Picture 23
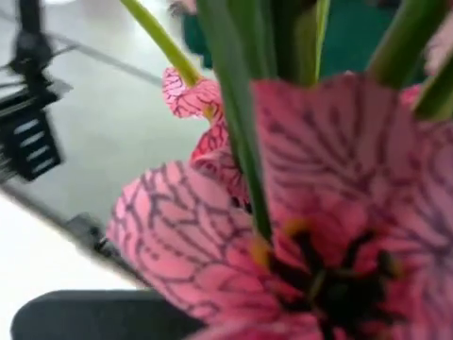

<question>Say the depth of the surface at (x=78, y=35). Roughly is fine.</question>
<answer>About 362 centimetres.</answer>
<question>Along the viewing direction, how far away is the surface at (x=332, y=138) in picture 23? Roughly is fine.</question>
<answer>Close to 6 centimetres.</answer>
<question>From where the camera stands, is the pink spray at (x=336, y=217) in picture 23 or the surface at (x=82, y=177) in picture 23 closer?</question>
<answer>The pink spray at (x=336, y=217) in picture 23 is the nearer one.</answer>
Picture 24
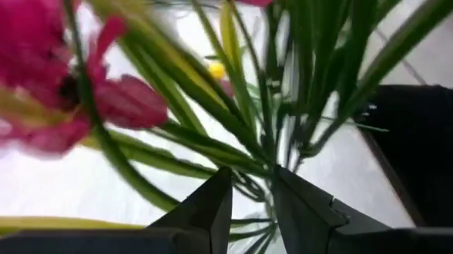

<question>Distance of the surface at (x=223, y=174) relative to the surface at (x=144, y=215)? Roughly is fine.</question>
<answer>Around 26 centimetres.</answer>
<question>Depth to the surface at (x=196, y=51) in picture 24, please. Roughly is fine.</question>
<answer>The depth is 54 centimetres.</answer>
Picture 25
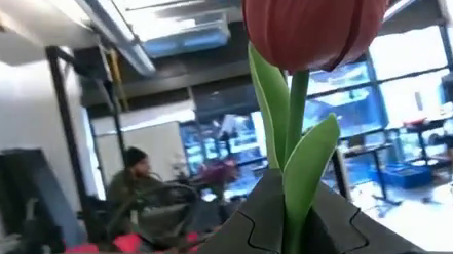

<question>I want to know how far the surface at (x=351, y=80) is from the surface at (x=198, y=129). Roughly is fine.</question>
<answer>Around 242 centimetres.</answer>
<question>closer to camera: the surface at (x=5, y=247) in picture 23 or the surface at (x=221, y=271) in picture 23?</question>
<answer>The surface at (x=221, y=271) in picture 23 is closer.</answer>
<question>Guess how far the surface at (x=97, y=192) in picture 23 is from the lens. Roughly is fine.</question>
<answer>The camera is 185 centimetres from the surface at (x=97, y=192) in picture 23.</answer>
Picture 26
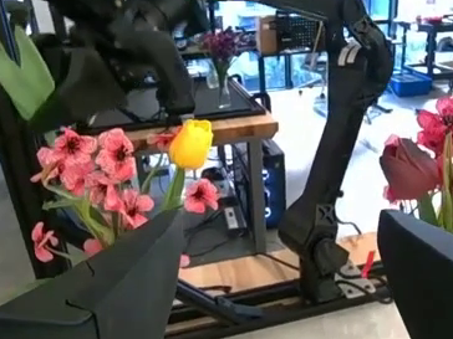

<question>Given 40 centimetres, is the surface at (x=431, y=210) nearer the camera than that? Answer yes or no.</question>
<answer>yes</answer>
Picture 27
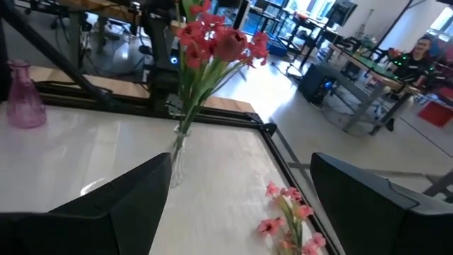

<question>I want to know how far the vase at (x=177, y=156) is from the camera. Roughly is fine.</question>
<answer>Close to 48 centimetres.</answer>
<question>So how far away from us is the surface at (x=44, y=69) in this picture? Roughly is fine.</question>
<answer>67 centimetres from the camera.</answer>
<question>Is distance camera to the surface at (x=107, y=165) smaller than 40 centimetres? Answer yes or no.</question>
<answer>no</answer>
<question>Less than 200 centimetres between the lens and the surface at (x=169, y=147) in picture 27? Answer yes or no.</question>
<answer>yes</answer>
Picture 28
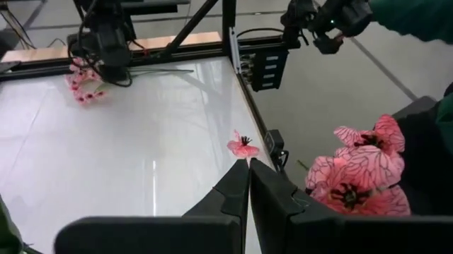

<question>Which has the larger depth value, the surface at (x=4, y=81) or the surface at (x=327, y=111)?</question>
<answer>The farther one is the surface at (x=327, y=111).</answer>
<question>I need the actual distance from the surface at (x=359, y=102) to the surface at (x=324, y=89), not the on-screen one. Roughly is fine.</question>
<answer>About 33 centimetres.</answer>
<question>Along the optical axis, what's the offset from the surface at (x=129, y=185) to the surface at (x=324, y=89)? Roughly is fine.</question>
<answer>It's 169 centimetres deeper.</answer>
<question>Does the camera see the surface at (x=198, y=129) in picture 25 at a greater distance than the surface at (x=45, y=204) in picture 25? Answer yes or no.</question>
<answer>yes</answer>
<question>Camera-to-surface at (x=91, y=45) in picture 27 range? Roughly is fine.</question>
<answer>Roughly 230 centimetres.</answer>
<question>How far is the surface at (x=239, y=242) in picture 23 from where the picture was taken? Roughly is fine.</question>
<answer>Looks like 7 centimetres.</answer>
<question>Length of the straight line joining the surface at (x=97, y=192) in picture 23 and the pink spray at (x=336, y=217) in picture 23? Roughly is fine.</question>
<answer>~196 centimetres</answer>
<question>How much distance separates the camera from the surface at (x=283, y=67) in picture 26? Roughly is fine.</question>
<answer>The camera is 453 centimetres from the surface at (x=283, y=67) in picture 26.</answer>
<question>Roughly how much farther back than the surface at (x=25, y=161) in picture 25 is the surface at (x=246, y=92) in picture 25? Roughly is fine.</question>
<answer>That's about 88 centimetres.</answer>
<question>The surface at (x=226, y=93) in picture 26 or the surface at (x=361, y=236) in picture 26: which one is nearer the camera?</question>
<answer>The nearer one is the surface at (x=361, y=236) in picture 26.</answer>
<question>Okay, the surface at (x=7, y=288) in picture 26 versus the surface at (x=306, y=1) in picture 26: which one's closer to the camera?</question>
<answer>The surface at (x=306, y=1) in picture 26, it seems.</answer>
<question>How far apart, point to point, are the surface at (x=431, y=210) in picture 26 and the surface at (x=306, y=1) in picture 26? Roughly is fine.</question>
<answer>My estimate is 30 centimetres.</answer>
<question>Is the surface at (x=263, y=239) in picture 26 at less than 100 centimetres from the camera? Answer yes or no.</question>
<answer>no</answer>
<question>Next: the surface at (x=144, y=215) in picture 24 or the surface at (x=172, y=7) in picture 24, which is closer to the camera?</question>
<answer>The surface at (x=144, y=215) in picture 24 is the nearer one.</answer>
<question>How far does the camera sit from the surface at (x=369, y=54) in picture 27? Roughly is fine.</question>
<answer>Depth: 343 centimetres.</answer>
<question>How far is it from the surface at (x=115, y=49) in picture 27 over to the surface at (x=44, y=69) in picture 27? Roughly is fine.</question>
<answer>Straight line: 195 centimetres.</answer>
